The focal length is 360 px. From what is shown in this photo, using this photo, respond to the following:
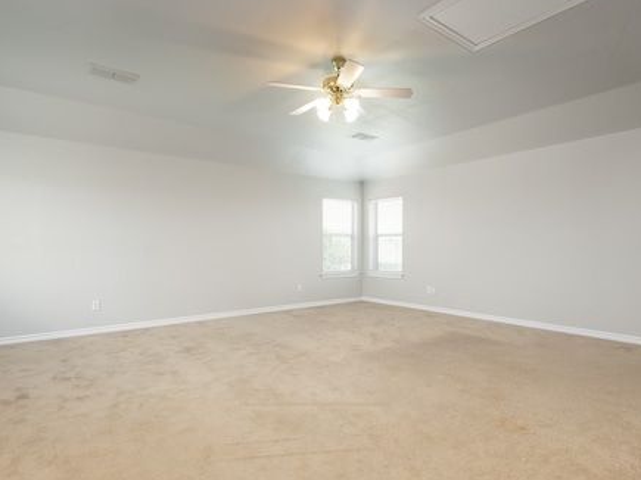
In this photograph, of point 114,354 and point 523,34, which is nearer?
point 523,34

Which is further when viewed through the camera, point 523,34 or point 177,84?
point 177,84

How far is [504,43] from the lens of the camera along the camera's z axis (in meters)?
2.85

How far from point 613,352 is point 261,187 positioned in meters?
5.19

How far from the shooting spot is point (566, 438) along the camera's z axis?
2.00 m

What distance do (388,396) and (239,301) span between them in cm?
372

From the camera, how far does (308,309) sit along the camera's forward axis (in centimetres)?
631

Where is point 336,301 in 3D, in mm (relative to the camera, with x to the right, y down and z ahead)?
(322, 1224, 7051)

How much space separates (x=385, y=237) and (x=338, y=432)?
17.6 feet

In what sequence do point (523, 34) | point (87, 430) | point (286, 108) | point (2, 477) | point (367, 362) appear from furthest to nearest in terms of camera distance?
1. point (286, 108)
2. point (367, 362)
3. point (523, 34)
4. point (87, 430)
5. point (2, 477)

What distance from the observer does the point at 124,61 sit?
318cm

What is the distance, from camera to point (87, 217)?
4.65 meters

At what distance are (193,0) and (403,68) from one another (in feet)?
5.76

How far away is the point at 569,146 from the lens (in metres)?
4.63

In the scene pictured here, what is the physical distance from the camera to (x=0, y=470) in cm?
177

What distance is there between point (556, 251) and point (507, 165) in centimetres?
141

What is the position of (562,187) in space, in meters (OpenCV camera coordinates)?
(3.18, -0.68, 4.70)

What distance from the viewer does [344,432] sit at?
2.10 metres

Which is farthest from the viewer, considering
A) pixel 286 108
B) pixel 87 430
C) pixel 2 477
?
pixel 286 108

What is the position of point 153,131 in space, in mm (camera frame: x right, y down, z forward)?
(-2128, -1372, 4720)

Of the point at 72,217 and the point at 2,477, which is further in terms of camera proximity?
the point at 72,217

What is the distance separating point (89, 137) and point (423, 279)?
5.35m

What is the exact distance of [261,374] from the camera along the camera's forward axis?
3.11m
